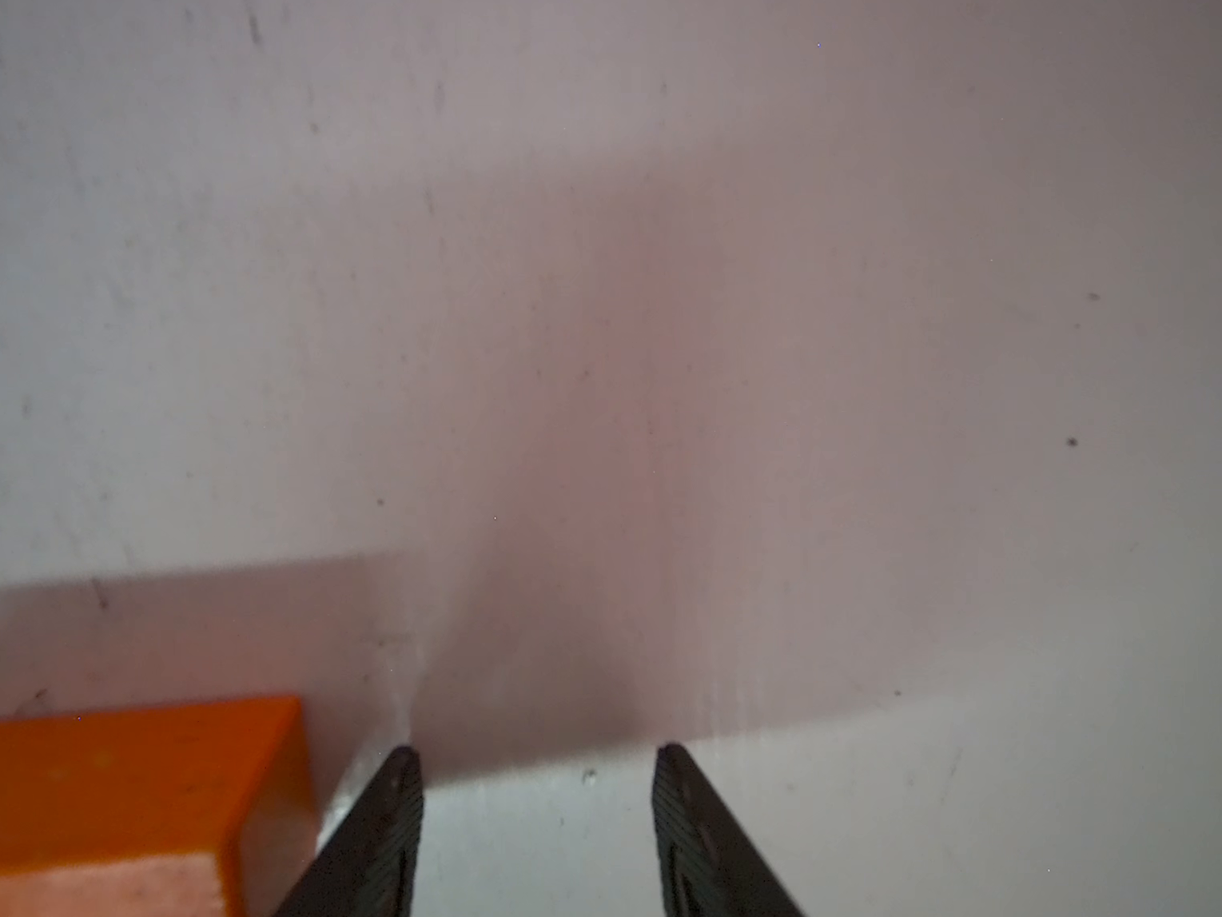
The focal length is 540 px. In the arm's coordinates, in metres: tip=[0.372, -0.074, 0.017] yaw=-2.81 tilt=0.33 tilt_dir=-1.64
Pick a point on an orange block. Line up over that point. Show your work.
Orange block: at (125, 827)
Going straight down, the gripper lands at: (545, 746)
Offset right in the picture ≈ -0.056 m
Offset up in the picture ≈ 0.014 m (measured parallel to the ground, though from here the point appears below the landing spot)
Picture right, in the arm's axes = (cos(yaw), sin(yaw)) = (cos(-2.81), sin(-2.81)) = (-0.946, -0.326)
Picture up, in the arm's axes = (-sin(yaw), cos(yaw)) = (0.326, -0.946)
Move = offset right × picture right + offset up × picture up = -0.056 × (-0.946, -0.326) + 0.014 × (0.326, -0.946) = (0.058, 0.005) m
Target = tip + move = (0.372, -0.074) + (0.058, 0.005) = (0.430, -0.069) m
Distance to move = √(0.058² + 0.005²) = 0.058 m
Lined up before moving (within 0.02 m)? 0.058 ≥ 0.02, so no
